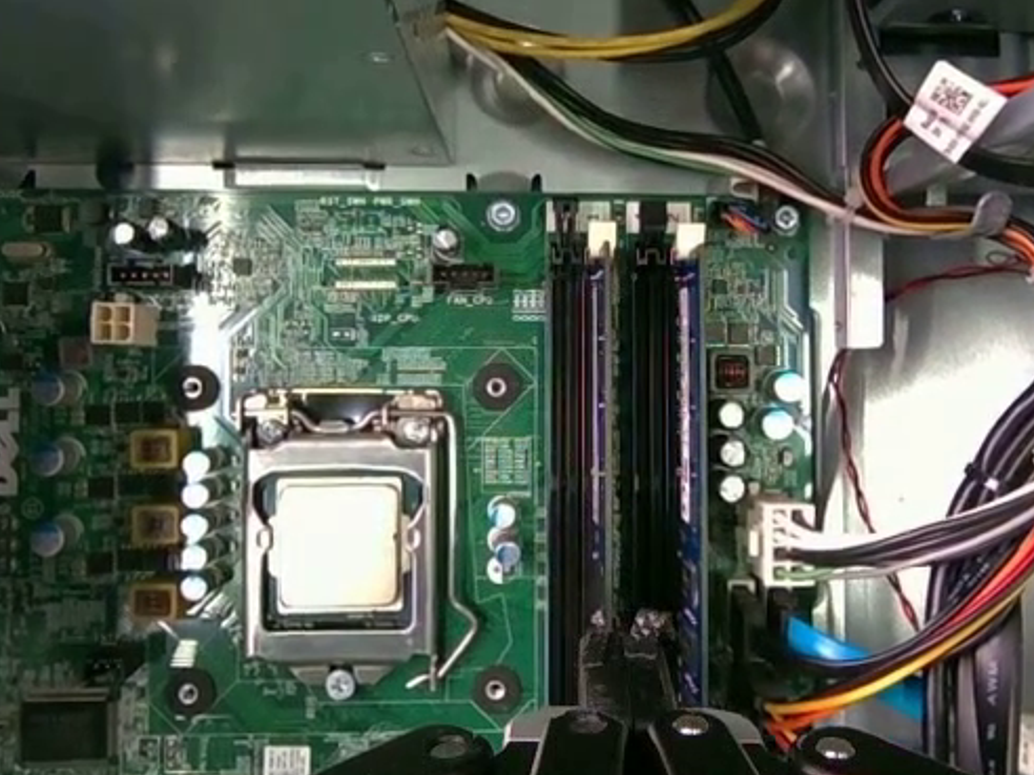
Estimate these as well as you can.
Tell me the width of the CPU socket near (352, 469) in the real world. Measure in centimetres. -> roughly 5cm
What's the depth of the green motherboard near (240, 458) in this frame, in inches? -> roughly 8in
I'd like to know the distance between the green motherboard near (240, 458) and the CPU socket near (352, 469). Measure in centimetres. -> roughly 3cm
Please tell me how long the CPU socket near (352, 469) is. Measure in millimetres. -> roughly 66mm
